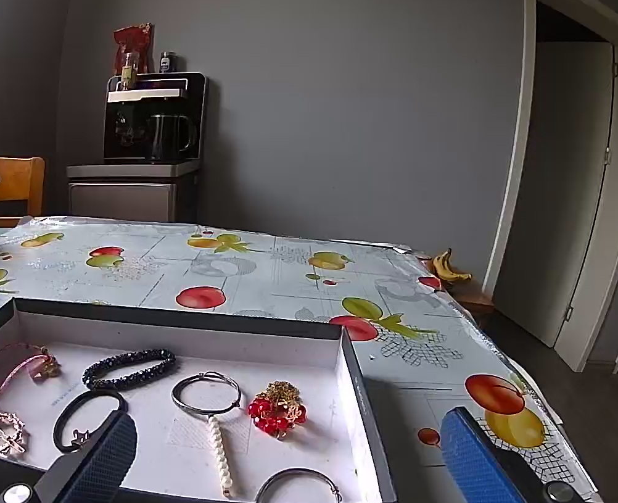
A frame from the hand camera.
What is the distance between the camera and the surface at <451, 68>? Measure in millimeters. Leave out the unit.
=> 1330
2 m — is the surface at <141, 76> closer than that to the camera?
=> Yes
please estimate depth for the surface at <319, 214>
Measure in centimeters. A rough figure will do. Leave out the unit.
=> 149
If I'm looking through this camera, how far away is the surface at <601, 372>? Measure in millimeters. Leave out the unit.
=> 1757
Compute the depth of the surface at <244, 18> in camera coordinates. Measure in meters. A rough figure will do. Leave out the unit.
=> 1.26
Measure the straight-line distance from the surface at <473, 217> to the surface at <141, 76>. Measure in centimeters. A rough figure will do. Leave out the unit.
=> 144
